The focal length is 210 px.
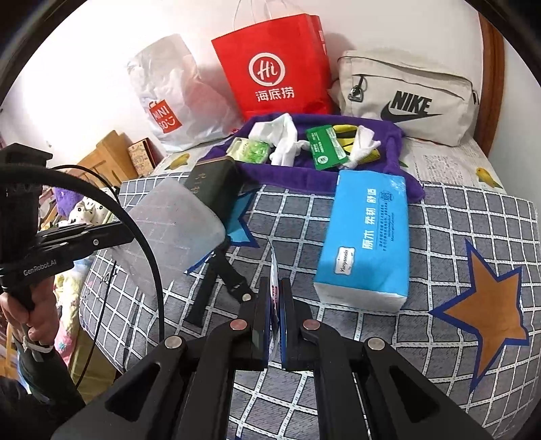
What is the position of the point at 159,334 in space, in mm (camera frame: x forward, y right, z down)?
(221, -156, 141)

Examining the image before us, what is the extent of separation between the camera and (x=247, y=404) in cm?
15.8

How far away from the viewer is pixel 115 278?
1.010ft

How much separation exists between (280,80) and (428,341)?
51.2cm

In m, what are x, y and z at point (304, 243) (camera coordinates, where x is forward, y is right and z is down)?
(0.265, 0.038, 0.018)

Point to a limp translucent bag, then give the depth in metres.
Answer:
(176,227), 0.166 metres

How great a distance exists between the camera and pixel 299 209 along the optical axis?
0.301 metres

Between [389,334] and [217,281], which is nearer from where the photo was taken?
[389,334]

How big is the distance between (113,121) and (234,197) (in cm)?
93.5

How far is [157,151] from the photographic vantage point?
800 mm

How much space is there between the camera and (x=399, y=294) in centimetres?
14.6

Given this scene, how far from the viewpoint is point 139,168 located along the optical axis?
2.730ft

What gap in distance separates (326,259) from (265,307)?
0.353ft

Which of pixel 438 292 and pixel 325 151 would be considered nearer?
pixel 438 292

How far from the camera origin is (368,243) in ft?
0.579

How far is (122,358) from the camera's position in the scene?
0.211 metres

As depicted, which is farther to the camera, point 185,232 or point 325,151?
point 325,151

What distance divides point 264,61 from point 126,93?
67.6cm
